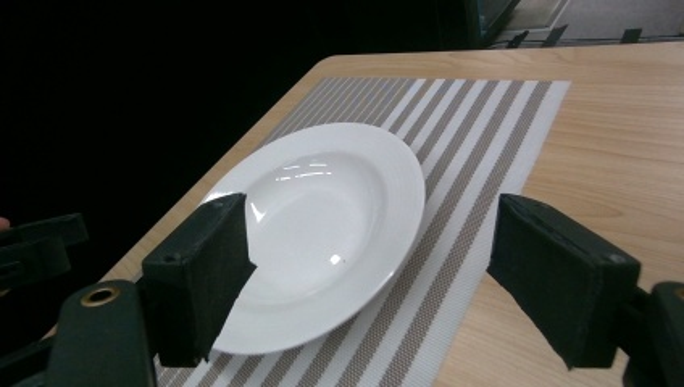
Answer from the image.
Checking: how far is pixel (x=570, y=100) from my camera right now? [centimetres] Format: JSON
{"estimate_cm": 28.4}
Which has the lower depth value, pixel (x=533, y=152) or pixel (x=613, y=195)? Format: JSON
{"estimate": "pixel (x=613, y=195)"}
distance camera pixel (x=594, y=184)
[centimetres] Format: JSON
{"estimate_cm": 22.8}
